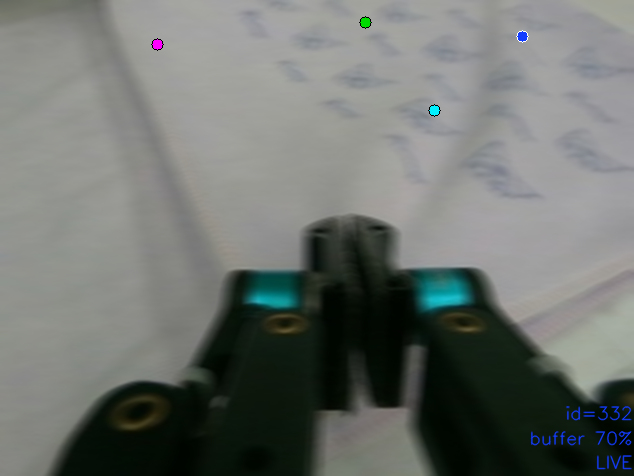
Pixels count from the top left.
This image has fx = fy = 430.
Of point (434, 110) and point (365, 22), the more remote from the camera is point (365, 22).
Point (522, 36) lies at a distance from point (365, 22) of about 9.6 centimetres.
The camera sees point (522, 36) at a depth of 26.7 centimetres.
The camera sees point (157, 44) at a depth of 26.3 centimetres.
